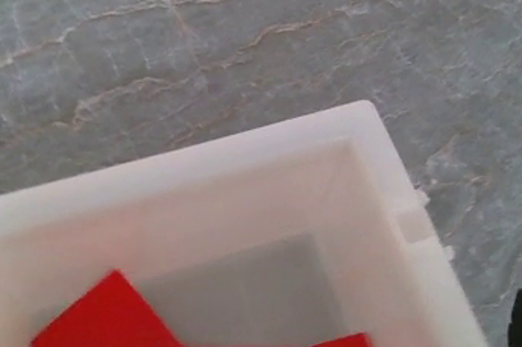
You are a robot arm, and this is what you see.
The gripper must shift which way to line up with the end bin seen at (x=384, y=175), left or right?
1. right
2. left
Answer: 1.
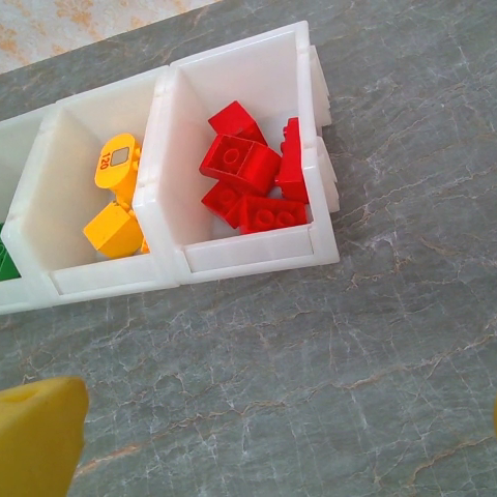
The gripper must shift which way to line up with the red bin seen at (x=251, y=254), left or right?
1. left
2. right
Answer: 1.
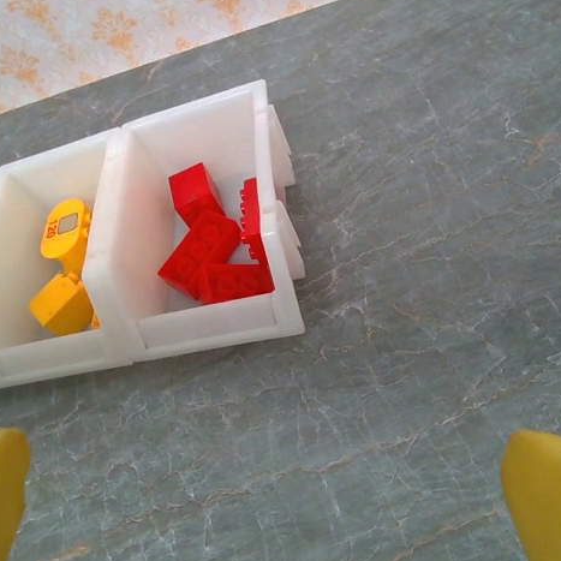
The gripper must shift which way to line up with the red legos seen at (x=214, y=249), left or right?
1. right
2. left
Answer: 2.
